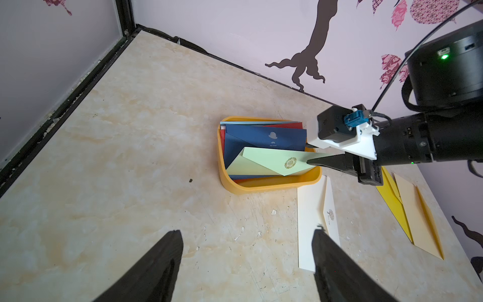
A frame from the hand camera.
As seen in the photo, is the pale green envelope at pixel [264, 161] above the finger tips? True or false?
True
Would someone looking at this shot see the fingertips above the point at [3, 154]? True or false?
False
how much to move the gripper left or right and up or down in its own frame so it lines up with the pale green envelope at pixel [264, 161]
40 mm to the right and 83 mm down
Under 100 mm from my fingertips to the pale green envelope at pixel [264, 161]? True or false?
False
